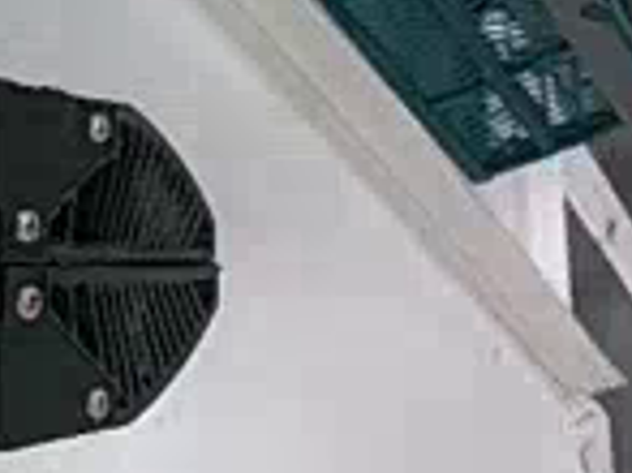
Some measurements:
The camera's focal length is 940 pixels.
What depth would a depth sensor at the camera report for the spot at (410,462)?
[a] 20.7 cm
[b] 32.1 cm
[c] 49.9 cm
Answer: [c]
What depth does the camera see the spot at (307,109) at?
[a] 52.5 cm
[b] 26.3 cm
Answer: [a]
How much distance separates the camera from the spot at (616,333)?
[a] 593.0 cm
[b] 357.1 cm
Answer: [b]
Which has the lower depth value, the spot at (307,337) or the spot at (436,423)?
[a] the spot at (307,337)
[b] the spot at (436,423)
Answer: [a]
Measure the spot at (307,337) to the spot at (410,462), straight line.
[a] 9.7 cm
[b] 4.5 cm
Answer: [a]
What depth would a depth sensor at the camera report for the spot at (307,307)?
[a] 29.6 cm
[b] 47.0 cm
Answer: [b]
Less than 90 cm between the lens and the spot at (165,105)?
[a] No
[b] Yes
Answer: [b]
